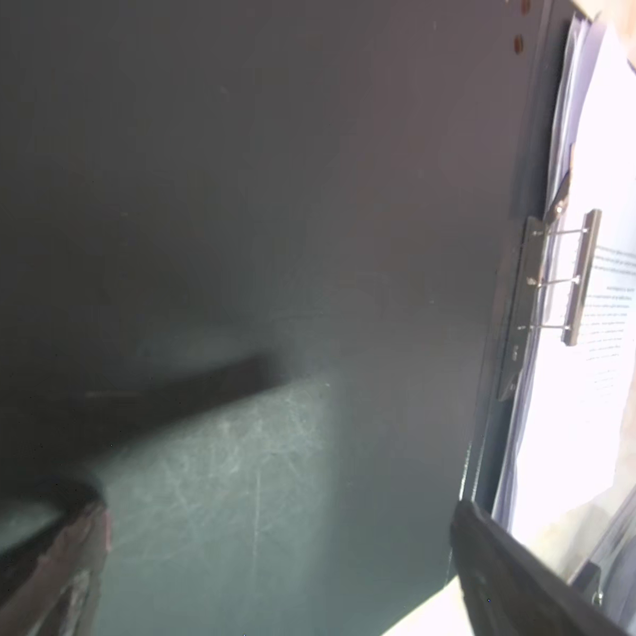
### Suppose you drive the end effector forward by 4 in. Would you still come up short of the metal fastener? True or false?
True

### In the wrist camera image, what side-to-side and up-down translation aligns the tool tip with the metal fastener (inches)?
Right 6.6 in, up 0.8 in

